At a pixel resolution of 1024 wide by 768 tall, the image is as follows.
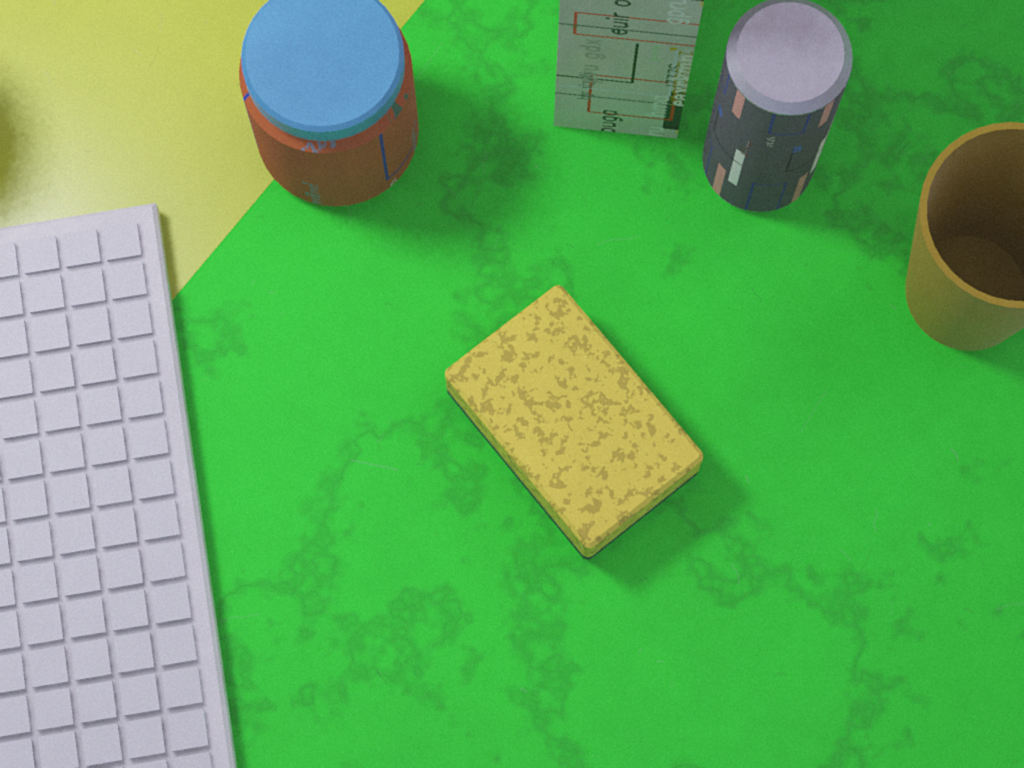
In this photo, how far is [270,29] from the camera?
3.326 feet

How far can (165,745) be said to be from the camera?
3.342ft

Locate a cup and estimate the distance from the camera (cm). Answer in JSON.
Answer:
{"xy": [971, 241], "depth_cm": 108.8}

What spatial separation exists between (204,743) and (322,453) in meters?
0.14

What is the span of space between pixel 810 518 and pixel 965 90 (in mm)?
223

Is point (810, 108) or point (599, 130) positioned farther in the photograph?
point (599, 130)

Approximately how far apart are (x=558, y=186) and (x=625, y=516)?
0.560ft

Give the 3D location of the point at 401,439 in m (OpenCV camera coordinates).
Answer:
(-0.051, 0.025, 1.068)

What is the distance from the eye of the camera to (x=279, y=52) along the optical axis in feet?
3.32

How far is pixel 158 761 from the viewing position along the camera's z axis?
1014 mm

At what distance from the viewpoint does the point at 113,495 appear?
104.4 cm

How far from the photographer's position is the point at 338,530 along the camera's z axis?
105.7 centimetres

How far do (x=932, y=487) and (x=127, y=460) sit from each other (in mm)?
366

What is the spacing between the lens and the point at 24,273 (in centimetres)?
107.3

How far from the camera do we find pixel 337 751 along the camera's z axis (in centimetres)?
103.2

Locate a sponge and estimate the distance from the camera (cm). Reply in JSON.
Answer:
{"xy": [573, 422], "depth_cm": 103.7}

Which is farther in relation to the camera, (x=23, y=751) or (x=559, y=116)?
(x=559, y=116)

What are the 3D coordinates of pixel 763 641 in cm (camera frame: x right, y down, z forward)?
(11.3, 11.6, 104.5)

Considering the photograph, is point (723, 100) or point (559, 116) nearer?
point (723, 100)
